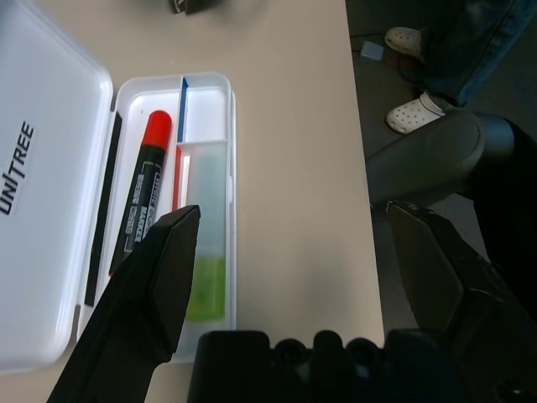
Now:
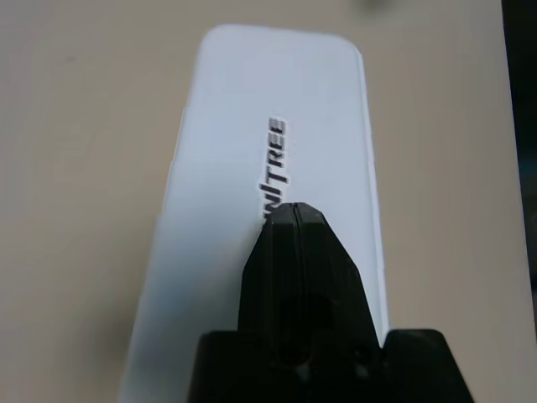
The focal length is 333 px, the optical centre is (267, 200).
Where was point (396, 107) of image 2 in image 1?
[265, 101]
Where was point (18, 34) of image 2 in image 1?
out of view
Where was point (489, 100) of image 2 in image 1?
[334, 77]
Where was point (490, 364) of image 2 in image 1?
[339, 261]
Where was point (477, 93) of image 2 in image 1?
[324, 74]
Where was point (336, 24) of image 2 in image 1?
[213, 46]
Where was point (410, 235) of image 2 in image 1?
[282, 191]
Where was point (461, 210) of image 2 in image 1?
[316, 165]
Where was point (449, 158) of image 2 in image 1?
[306, 129]
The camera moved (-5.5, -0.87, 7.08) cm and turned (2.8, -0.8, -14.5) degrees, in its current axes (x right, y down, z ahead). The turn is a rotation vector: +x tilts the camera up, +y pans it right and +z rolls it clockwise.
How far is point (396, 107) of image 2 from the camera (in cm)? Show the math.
In image 1: (265, 101)
Lens distortion: small
Corrected for the turn = (265, 101) rotated by (-2.8, 0.8, 14.5) degrees = (292, 121)
Shift in x = 292 − 396 = -104 px
Pixels from centre = 292 − 267 = 25 px
Depth = (focal length × move right − pixels from centre × move ahead) / shift = (333 × (-5.5) − 25 × 7.08) / (-104) = (-1831.5 − 177) / (-104) = -2008.5 / (-104) = 19.3 cm
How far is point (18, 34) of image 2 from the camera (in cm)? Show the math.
In image 1: out of view, so can't triangulate
Depth by eye ≈ 19.3 cm
